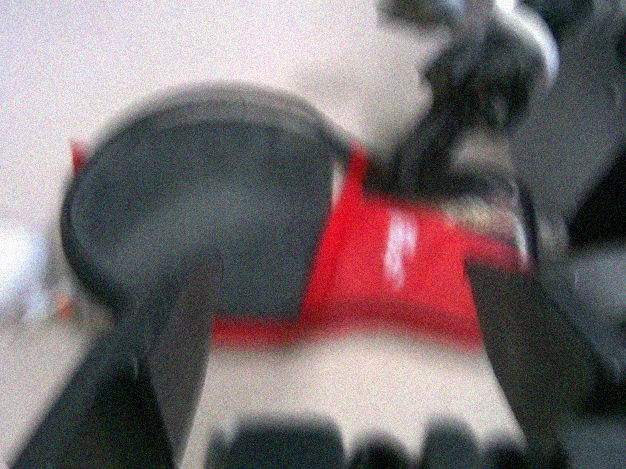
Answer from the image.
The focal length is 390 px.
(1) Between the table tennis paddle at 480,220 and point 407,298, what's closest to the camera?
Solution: Point 407,298 is closer to the camera.
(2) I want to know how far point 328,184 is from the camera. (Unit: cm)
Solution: The camera is 25.0 centimetres from point 328,184.
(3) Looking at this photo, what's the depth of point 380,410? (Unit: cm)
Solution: 17.7 centimetres from the camera.
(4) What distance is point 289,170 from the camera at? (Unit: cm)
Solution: Estimated at 25.3 centimetres.
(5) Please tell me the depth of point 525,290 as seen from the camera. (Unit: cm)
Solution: Its depth is about 7.7 centimetres.
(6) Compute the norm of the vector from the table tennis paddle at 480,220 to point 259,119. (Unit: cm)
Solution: Around 15.8 centimetres, point to point.
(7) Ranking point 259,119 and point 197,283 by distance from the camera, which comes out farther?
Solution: Point 259,119 is the more distant one.
